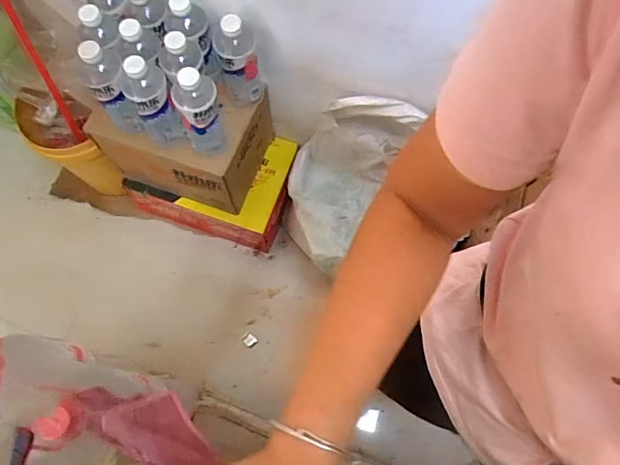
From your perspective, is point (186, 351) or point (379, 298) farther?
point (186, 351)

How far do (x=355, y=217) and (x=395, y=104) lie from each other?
308mm

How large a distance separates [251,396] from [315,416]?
3.580ft

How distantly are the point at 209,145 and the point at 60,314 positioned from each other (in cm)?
80.8

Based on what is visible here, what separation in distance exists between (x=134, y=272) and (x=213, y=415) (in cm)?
55.4

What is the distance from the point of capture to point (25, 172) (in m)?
1.54

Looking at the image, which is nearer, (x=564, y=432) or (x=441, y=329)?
(x=564, y=432)

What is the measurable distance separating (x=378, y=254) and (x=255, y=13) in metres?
0.78

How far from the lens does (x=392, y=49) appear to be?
848 millimetres

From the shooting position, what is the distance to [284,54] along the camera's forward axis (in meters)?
1.01

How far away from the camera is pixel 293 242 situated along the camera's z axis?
1.42 metres

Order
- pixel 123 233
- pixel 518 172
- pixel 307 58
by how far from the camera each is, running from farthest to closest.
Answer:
pixel 123 233
pixel 307 58
pixel 518 172

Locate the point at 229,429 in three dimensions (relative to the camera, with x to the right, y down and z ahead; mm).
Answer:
(-201, 490, 1084)

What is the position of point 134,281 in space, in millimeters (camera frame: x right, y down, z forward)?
(-562, 157, 1407)

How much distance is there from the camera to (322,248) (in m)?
1.13

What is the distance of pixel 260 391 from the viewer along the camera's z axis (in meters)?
1.30

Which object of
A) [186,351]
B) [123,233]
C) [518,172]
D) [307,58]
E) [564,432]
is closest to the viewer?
[518,172]

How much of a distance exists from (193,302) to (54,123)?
66.4cm

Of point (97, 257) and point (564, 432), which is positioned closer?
point (564, 432)

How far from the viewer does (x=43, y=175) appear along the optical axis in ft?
5.08

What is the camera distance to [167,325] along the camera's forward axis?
1339mm

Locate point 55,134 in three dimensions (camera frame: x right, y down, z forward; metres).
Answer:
(-0.716, -0.276, 1.253)

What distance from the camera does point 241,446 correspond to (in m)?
1.06
